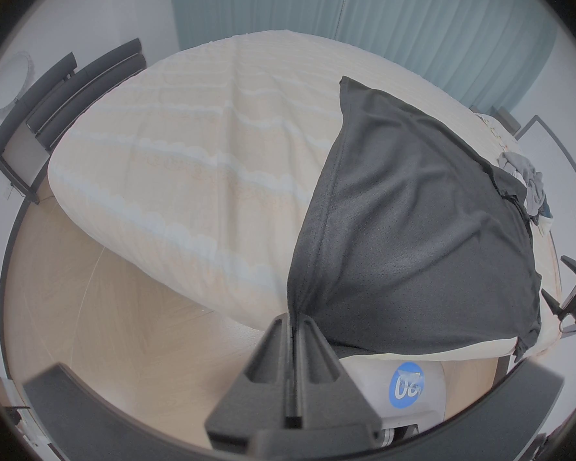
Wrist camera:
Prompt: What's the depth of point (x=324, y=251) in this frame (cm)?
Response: 12.0cm

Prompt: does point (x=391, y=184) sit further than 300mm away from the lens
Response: no

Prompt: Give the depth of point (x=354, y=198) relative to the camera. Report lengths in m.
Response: 0.137m

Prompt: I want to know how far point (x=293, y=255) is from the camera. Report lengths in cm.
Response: 11.5cm

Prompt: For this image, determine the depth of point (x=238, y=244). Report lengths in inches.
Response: 4.5in

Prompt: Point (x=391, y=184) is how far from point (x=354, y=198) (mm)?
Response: 50mm

